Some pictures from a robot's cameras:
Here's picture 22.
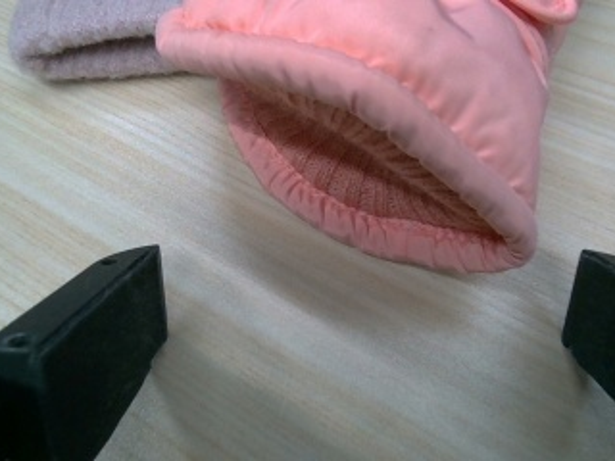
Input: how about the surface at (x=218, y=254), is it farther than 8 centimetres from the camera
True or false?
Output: true
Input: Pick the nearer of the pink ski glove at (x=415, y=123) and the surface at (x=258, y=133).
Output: the pink ski glove at (x=415, y=123)
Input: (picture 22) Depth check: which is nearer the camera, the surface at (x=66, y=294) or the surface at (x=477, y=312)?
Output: the surface at (x=66, y=294)
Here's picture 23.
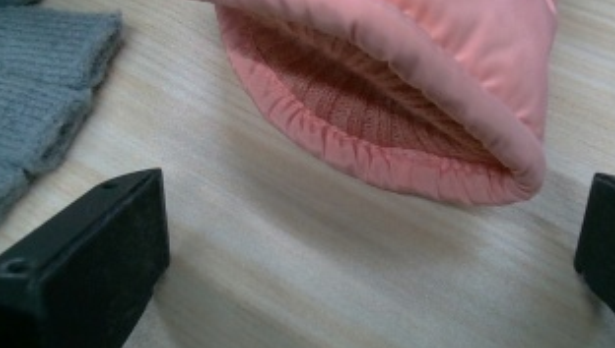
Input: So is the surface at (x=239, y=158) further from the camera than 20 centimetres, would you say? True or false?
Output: false
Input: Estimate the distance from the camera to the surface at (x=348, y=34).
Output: 6 centimetres
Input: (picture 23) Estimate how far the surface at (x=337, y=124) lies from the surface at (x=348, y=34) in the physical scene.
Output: 5 centimetres
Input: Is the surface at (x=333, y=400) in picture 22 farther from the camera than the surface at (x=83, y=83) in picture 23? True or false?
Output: false
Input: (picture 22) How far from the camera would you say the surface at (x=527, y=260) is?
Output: 9 centimetres
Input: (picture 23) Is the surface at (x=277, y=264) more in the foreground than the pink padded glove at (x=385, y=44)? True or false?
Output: false
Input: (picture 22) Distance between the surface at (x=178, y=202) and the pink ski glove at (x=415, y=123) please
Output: 7 centimetres
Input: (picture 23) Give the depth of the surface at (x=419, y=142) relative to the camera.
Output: 10 centimetres
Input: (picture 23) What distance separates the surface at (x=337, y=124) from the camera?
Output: 11 centimetres
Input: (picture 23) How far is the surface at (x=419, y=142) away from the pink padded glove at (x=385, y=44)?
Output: 4 centimetres
